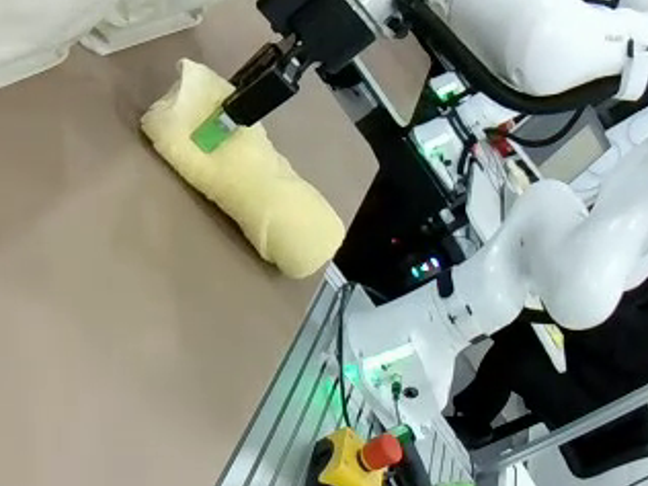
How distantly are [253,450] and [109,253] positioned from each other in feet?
1.128

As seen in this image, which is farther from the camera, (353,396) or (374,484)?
(353,396)

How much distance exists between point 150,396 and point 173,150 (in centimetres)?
24.5

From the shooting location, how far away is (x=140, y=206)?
57.4 centimetres

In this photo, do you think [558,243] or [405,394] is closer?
[558,243]

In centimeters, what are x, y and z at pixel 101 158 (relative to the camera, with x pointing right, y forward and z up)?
(-17.2, 56.1, 6.7)

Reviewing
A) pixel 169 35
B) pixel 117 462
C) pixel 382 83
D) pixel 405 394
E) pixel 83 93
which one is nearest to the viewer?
pixel 117 462

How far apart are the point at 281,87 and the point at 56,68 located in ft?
0.608

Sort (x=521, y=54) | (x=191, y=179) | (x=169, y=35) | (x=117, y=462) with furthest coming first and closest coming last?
1. (x=169, y=35)
2. (x=191, y=179)
3. (x=521, y=54)
4. (x=117, y=462)

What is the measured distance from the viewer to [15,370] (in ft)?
1.263

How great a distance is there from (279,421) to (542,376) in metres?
1.684

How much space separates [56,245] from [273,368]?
8.78 inches

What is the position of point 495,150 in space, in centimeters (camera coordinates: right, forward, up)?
(65.8, 279.1, 35.4)

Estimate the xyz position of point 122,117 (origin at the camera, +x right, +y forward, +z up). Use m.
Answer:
(-0.172, 0.621, 0.110)

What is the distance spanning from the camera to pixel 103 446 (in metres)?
0.412

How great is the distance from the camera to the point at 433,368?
106.4 centimetres

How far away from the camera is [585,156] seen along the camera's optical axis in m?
3.174

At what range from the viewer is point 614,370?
209.8 centimetres

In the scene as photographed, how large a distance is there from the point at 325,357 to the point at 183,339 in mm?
492

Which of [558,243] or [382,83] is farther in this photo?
[382,83]

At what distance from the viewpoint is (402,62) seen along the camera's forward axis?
8.113 feet

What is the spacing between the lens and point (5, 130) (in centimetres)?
48.4

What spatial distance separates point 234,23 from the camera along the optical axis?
0.977 m
